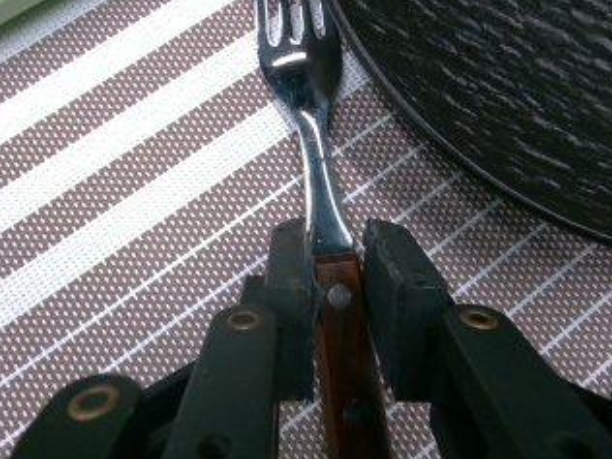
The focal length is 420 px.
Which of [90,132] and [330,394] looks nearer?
[330,394]

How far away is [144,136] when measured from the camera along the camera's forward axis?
0.390ft

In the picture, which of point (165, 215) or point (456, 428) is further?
point (165, 215)

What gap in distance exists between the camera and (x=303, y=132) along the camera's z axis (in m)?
0.119

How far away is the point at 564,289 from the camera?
0.377ft

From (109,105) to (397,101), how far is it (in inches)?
3.20

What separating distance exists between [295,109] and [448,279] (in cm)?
6.4

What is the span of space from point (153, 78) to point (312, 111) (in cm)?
4.8

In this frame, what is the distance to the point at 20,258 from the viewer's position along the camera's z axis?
112 mm

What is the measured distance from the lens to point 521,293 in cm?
11.4

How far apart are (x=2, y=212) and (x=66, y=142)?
26 millimetres

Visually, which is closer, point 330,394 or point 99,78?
point 330,394

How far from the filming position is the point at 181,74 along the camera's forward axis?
122 mm

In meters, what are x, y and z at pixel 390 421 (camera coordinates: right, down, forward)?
(0.021, 0.048, 0.106)

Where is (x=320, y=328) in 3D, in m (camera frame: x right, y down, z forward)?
(0.003, 0.020, 0.085)

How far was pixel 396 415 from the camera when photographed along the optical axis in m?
0.106

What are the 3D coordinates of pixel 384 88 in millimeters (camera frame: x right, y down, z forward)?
(19, -34, 100)

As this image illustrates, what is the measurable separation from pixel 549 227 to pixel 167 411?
0.108 metres

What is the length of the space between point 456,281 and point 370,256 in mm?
39

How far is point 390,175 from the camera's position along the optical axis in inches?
4.68

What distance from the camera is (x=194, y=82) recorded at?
0.122 metres
